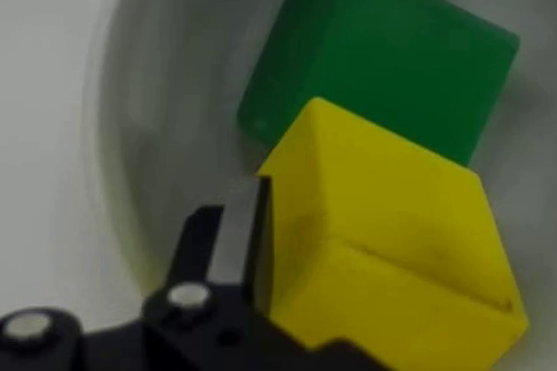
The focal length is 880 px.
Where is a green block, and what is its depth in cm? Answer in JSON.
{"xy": [377, 46], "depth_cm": 21.2}
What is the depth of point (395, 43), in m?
0.213
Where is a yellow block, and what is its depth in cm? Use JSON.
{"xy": [389, 254], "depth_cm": 16.7}
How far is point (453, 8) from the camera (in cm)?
21.7
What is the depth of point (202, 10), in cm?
24.5
